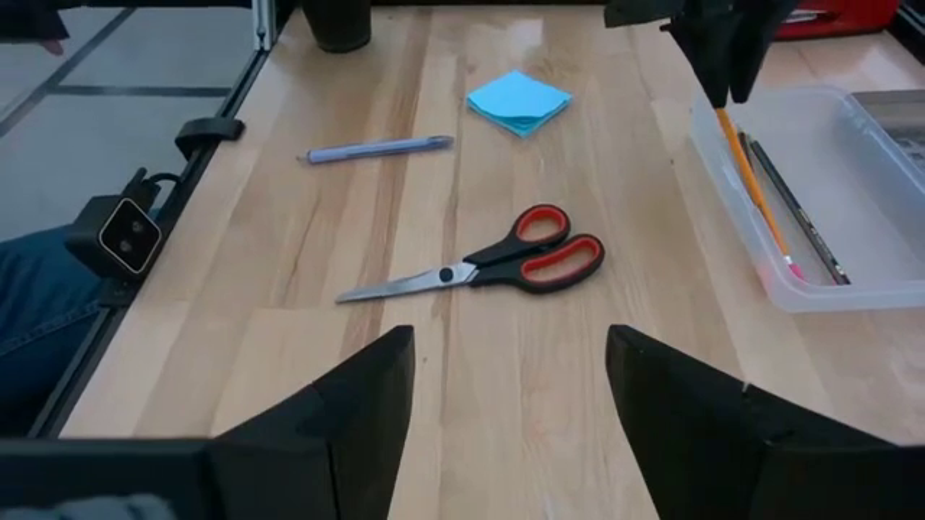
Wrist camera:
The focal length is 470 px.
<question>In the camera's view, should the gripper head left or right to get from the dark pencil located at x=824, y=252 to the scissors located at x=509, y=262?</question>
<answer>Left</answer>
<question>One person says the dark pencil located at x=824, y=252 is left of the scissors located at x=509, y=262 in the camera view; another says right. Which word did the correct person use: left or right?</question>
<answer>Right</answer>
